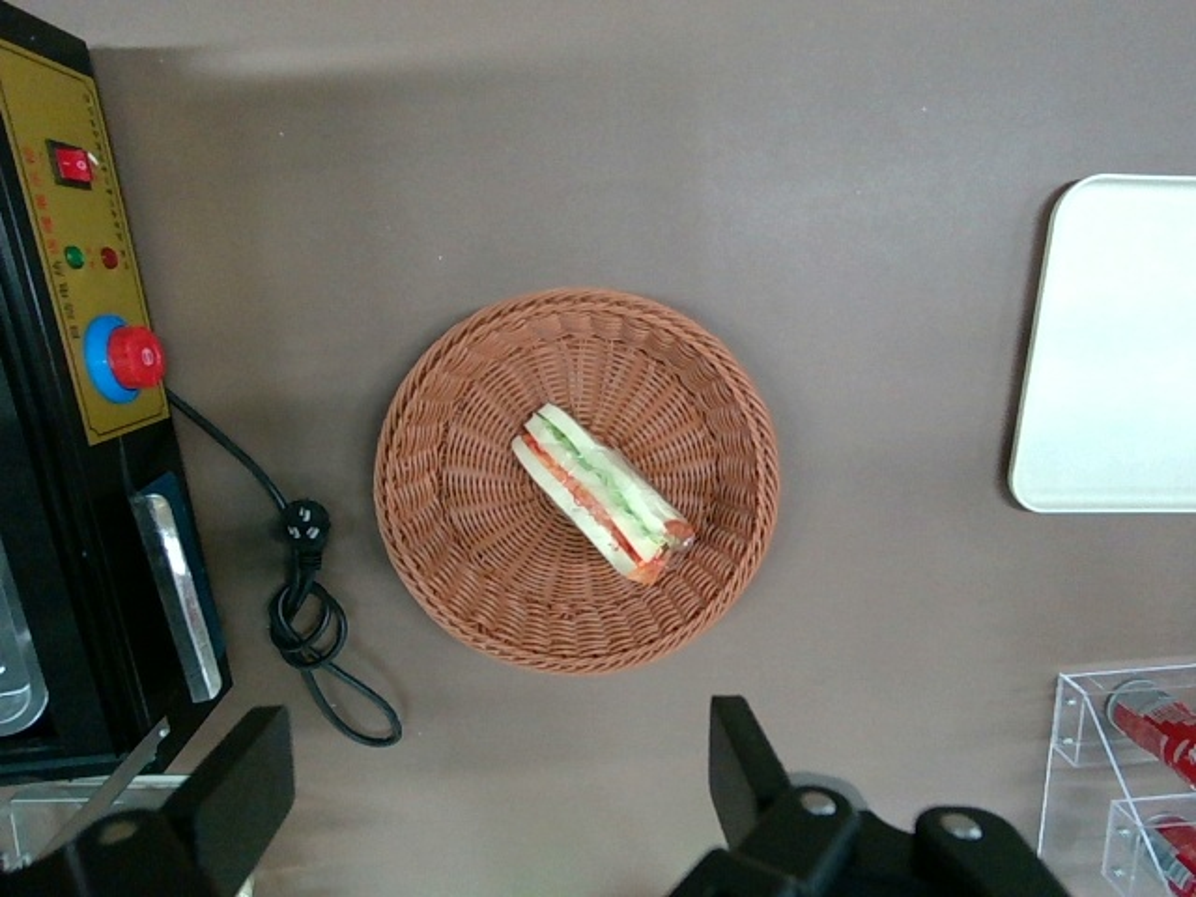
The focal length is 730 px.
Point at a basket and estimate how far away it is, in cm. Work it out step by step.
Pixel: (451, 563)
Edges: (374, 482), (778, 482)
Apparent size = 778 - 374 = 404 px
Actual size ~ 29.2 cm
Depth = focal length * actual size / apparent size = 730 * 29.2 / 404 = 52.8 cm
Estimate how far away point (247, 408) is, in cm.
55.4
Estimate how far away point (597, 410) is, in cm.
55.2
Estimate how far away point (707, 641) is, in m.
0.621
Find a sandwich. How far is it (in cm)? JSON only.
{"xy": [598, 494], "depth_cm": 48.5}
